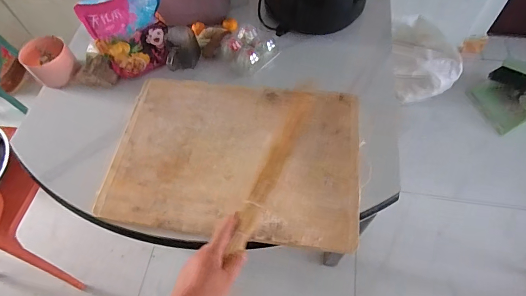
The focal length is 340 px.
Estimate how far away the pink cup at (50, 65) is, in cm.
81.0
